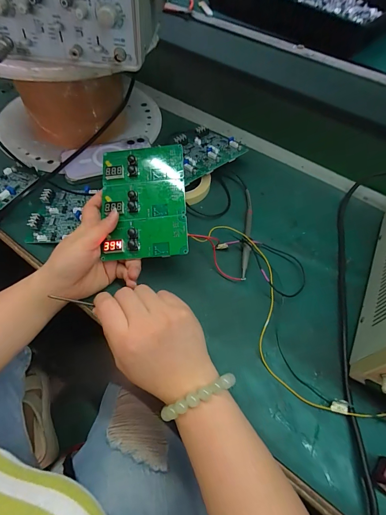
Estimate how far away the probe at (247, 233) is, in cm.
42.3
